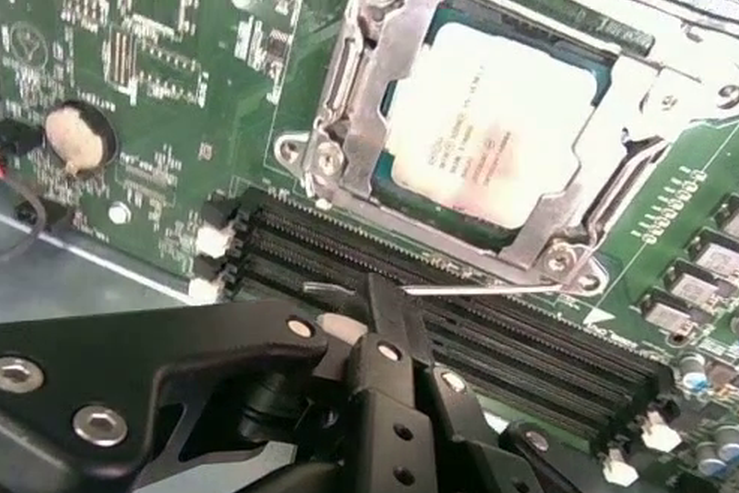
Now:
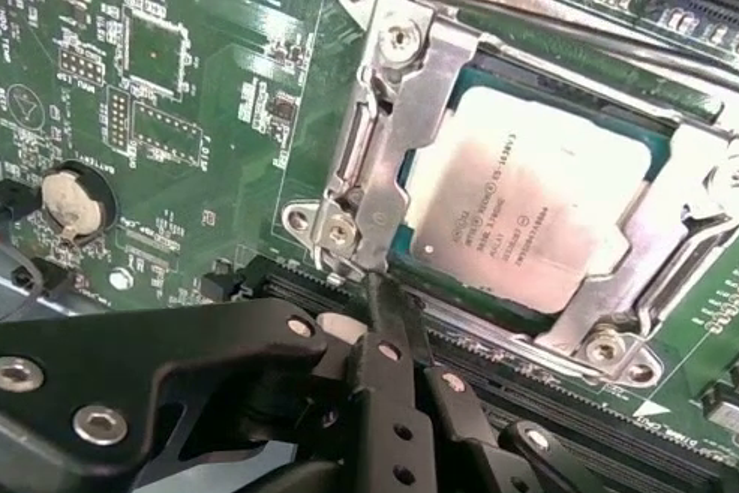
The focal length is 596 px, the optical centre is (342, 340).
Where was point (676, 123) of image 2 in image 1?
[616, 55]
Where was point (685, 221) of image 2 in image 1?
[626, 143]
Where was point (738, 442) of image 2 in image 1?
[670, 342]
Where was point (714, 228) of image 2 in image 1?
[648, 149]
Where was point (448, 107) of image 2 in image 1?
[425, 42]
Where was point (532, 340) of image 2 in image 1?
[497, 256]
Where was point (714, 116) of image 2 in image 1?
[647, 49]
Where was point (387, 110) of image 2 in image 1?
[372, 45]
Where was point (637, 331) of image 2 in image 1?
[586, 243]
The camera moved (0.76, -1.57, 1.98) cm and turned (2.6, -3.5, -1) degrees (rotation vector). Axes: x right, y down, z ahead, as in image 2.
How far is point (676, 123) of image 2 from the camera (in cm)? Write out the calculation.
Match in image 1: (616, 55)
Lens distortion: small
With the camera's turn undone = (616, 55) rotated by (-2.6, 3.5, 1) degrees = (660, 85)
Parallax in y = 85 − 123 = -38 px
Pixels from centre = 85 − 340 = -255 px
Depth = (focal length × move down − pixels from centre × move ahead) ÷ parallax = (596 × (-1.57) − (-255) × 1.98) ÷ (-38) = (-935.72 − (-504.9)) ÷ (-38) = -430.82 ÷ (-38) = 11.3 cm
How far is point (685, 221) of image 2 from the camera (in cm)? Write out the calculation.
Match in image 1: (626, 143)
Lens distortion: small
With the camera's turn undone = (626, 143) rotated by (-2.6, 3.5, 1) degrees = (671, 172)
Parallax in y = 172 − 221 = -49 px
Pixels from centre = 172 − 340 = -168 px
Depth = (focal length × move down − pixels from centre × move ahead) ÷ parallax = (596 × (-1.57) − (-168) × 1.98) ÷ (-49) = (-935.72 − (-332.64)) ÷ (-49) = -603.08 ÷ (-49) = 12.3 cm
